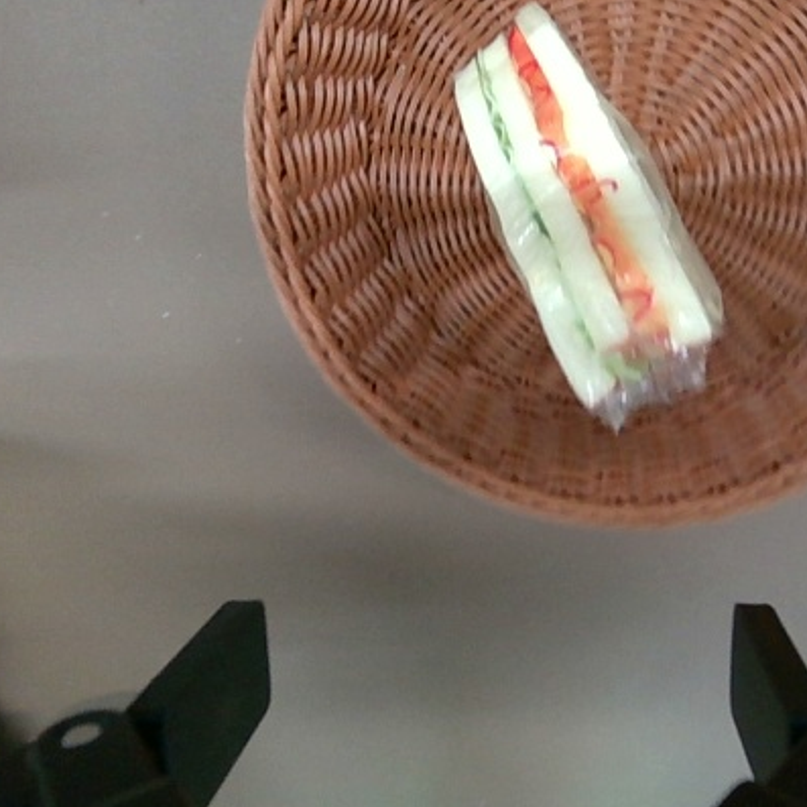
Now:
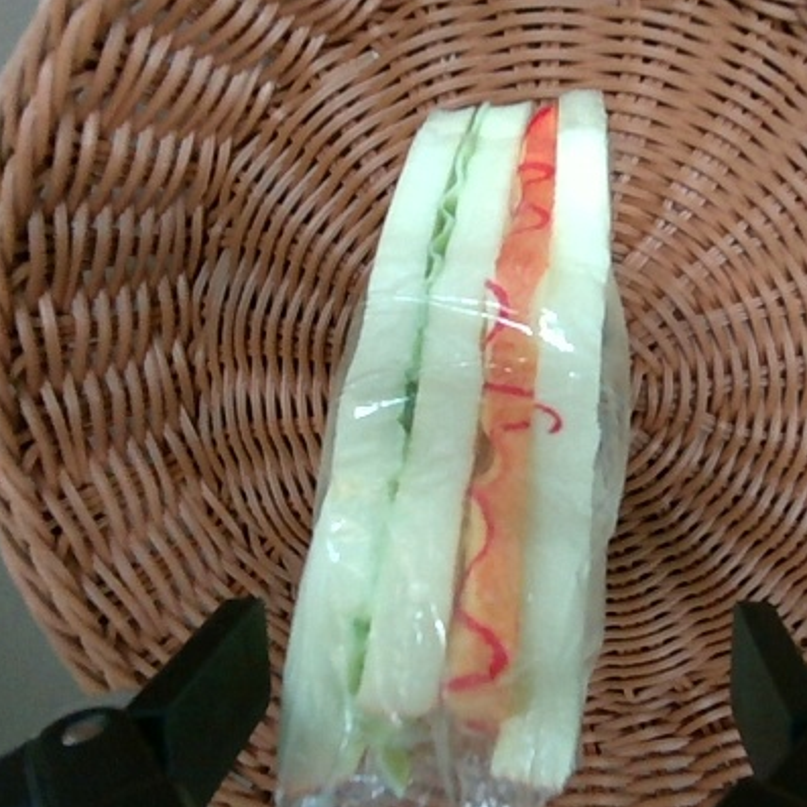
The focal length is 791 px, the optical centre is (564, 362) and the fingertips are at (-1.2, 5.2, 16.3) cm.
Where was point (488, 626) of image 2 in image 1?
[635, 288]
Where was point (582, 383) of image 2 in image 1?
[615, 158]
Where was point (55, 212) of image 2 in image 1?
[297, 201]
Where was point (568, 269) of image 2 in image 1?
[573, 107]
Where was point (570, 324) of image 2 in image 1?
[590, 133]
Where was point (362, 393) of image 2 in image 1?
[515, 233]
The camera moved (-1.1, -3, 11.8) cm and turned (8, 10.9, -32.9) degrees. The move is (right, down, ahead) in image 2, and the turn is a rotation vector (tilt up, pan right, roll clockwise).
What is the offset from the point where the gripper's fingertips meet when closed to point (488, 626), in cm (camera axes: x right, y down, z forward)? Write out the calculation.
Match in image 1: (635, 288)
Lens distortion: small
With the camera's turn undone = (635, 288) rotated by (-8, -10.9, 32.9) degrees = (490, 401)
Shift in y = 401 - 626 = -225 px
Pixels from centre = 401 - 362 = 39 px
Depth = (focal length × move down - pixels from centre × move ahead) / shift = (791 × (-3) - 39 × 11.8) / (-225) = (-2373 - 460.2) / (-225) = -2833.2 / (-225) = 12.6 cm
Right of the camera = (x - centre x) × depth / focal length = (488 - 564) × 12.6 / 791 = -1.2 cm
Down from the camera = (y - centre y) × depth / focal length = (626 - 362) × 12.6 / 791 = 4.2 cm
Offset = (right, down, depth) - fingertips = (-1.2, 4.2, 12.6) - (-1.2, 5.2, 16.3) = (0.0, -1.0, -3.7) cm
Is that point where the fingertips would close? maybe
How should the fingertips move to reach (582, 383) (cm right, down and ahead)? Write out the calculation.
Match in image 1: (615, 158)
Lens distortion: small
With the camera's turn undone = (615, 158) rotated by (-8, -10.9, 32.9) degrees = (542, 285)
Shift in y = 285 - 383 = -98 px
Pixels from centre = 285 - 362 = -77 px
Depth = (focal length × move down - pixels from centre × move ahead) / shift = (791 × (-3) - (-77) × 11.8) / (-98) = (-2373 - (-908.6)) / (-98) = -1464.4 / (-98) = 14.9 cm
Right of the camera = (x - centre x) × depth / focal length = (582 - 564) × 14.9 / 791 = 0.3 cm
Down from the camera = (y - centre y) × depth / focal length = (383 - 362) × 14.9 / 791 = 0.4 cm
Offset = (right, down, depth) - fingertips = (0.3, 0.4, 14.9) - (-1.2, 5.2, 16.3) = (1.5, -4.8, -1.4) cm
Is that point where the fingertips would close? no
